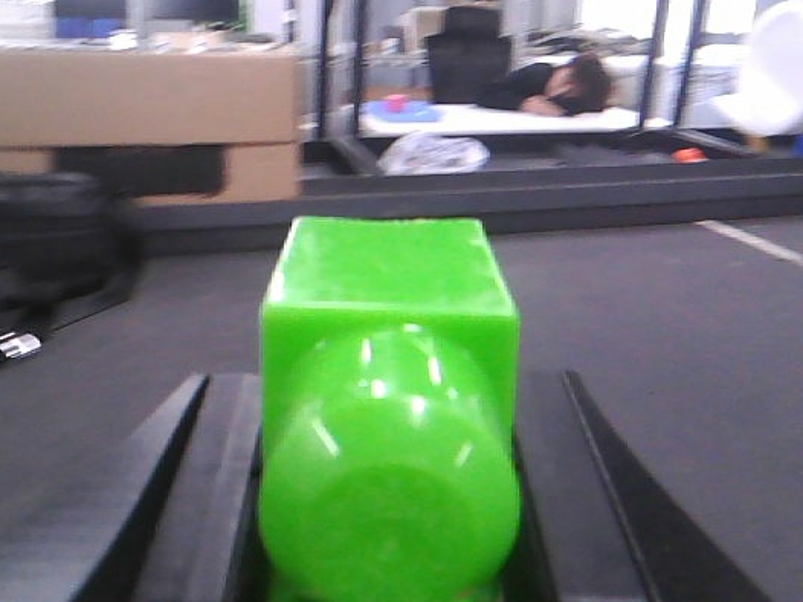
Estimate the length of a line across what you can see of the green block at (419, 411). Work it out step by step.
Physical size ≈ 3.1 cm
Edges: (261, 411), (515, 411)
Apparent size = 515 − 261 = 254 px
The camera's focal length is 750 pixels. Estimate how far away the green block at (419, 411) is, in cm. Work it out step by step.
Distance from the camera = focal length × physical size / apparent size = 750 × 3.1 / 254 = 9.2 cm
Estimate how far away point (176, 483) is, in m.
0.091
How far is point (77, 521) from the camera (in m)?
0.078
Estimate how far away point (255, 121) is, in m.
1.027
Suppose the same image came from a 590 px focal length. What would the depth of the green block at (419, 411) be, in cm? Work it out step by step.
Distance from the camera = focal length × physical size / apparent size = 590 × 3.1 / 254 = 7.2 cm
